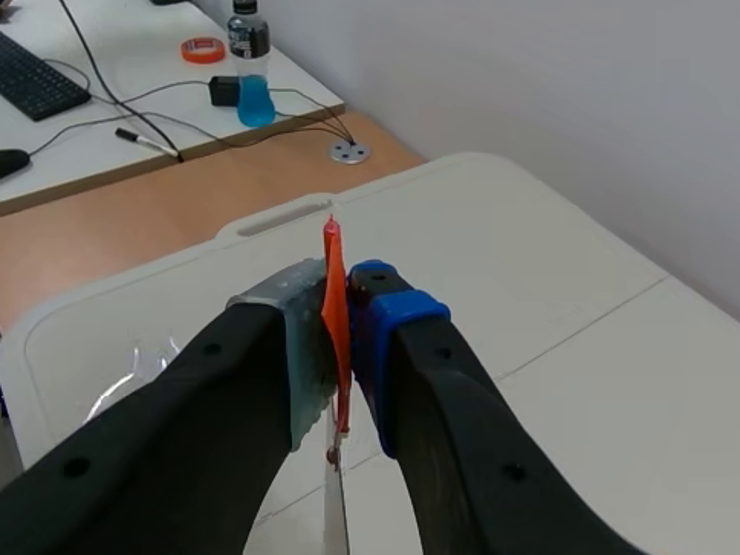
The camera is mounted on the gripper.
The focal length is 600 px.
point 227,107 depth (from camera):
114.5 centimetres
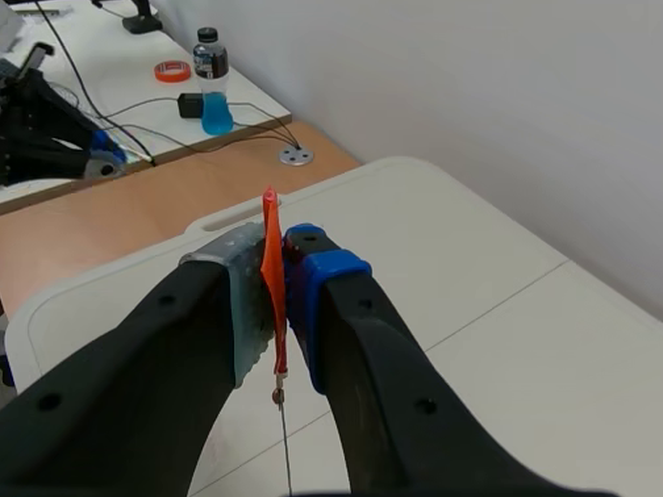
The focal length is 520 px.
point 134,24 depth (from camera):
148.9 centimetres
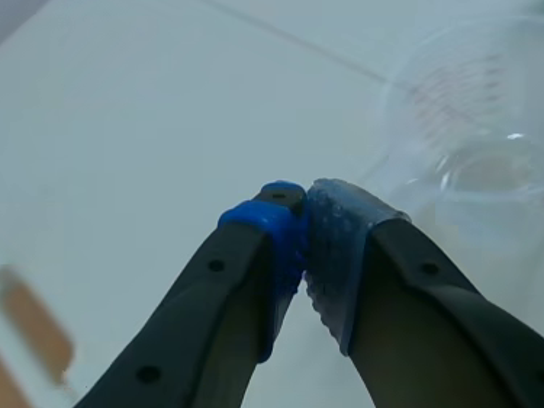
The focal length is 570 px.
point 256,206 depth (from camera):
11.2 centimetres
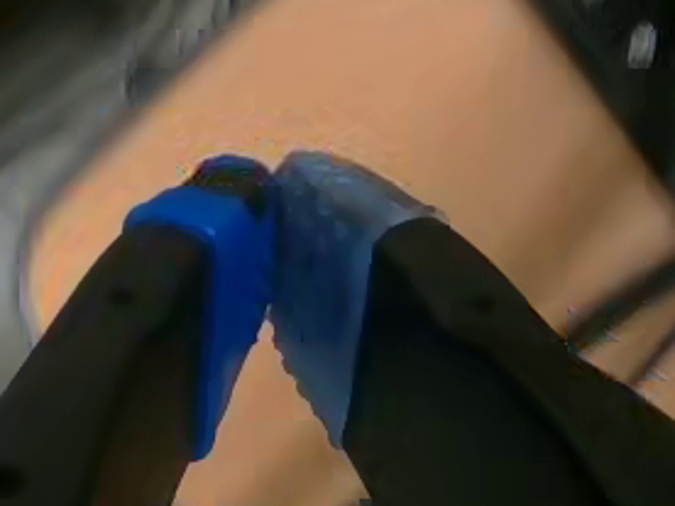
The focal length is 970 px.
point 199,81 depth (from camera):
37.9 centimetres
